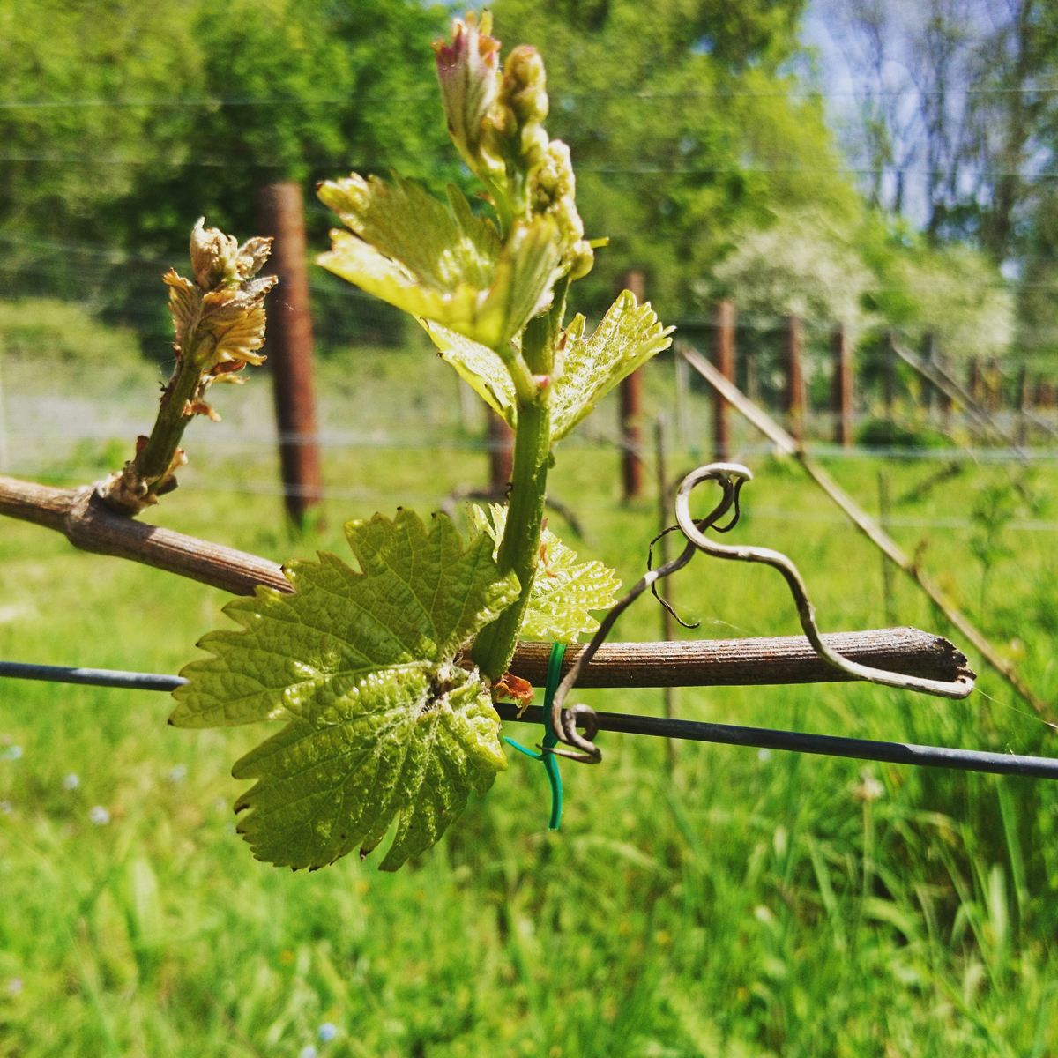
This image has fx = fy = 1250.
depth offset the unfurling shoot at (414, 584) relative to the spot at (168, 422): -1.6 inches.
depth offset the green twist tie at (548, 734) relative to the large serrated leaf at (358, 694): 1.7 inches.
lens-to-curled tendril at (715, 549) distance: 8.9 inches.
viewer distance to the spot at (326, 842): 8.8 inches.
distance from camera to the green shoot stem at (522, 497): 8.2 inches.
